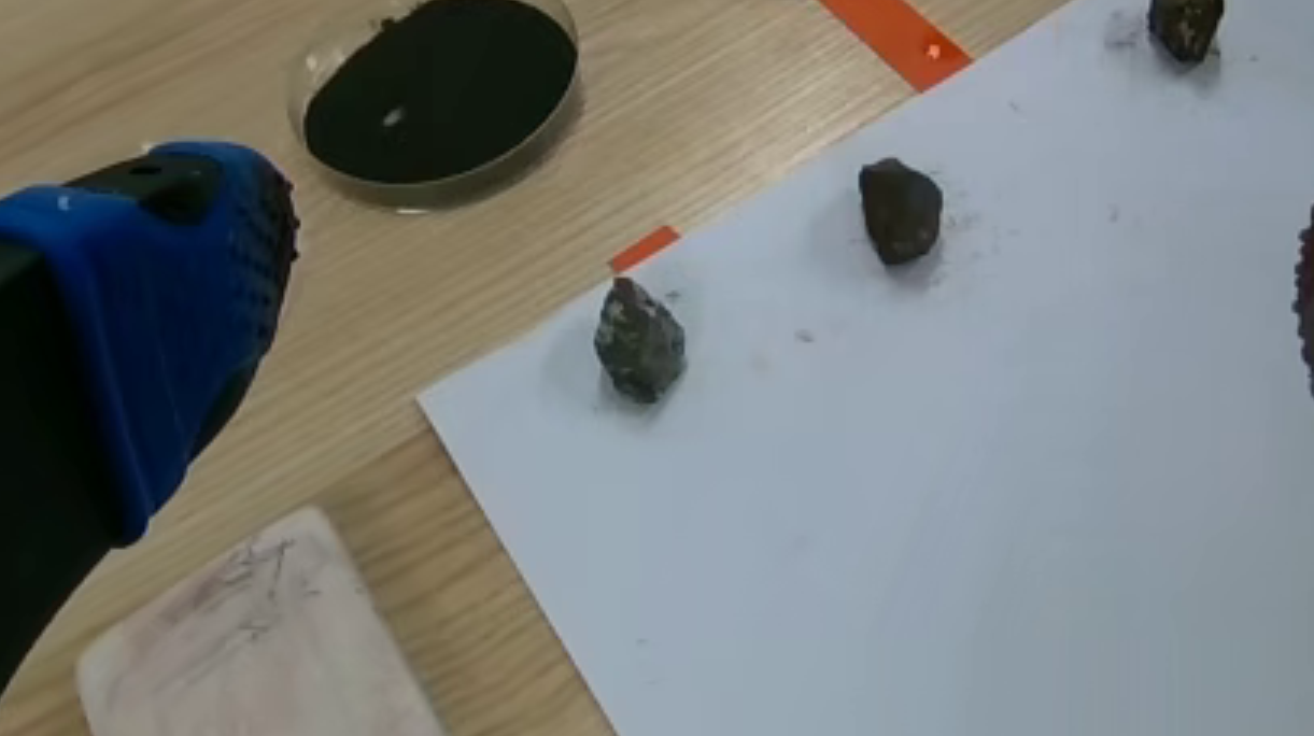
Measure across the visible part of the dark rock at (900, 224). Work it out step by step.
Actual size ≈ 2.5 cm
Edges: (900, 163), (900, 263)
Size in pixels = 263 − 163 = 100 px
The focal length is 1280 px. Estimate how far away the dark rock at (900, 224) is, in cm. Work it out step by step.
Depth = focal length × actual size / size in pixels = 1280 × 2.5 / 100 = 32.0 cm
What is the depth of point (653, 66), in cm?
37.9
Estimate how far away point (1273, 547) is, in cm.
27.3
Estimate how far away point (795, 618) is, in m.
0.276
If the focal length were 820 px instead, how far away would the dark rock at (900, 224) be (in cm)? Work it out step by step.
Depth = focal length × actual size / size in pixels = 820 × 2.5 / 100 = 20.5 cm
